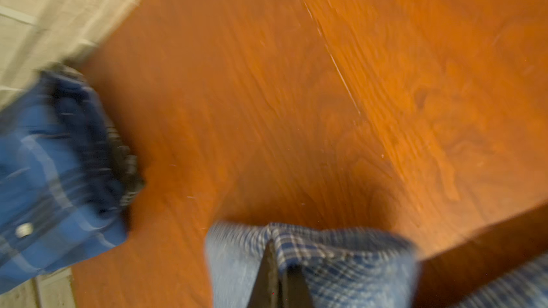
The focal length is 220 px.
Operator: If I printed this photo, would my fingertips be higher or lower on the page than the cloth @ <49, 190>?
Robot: The fingertips are lower in the photo.
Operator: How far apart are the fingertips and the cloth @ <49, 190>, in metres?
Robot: I'd put it at 0.274 m.
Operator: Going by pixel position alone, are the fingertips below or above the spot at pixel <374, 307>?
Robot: The fingertips appear above the spot at pixel <374, 307> in the frame.
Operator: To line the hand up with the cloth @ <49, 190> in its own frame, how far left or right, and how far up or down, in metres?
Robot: Move the gripper 0.239 m left and 0.072 m down.
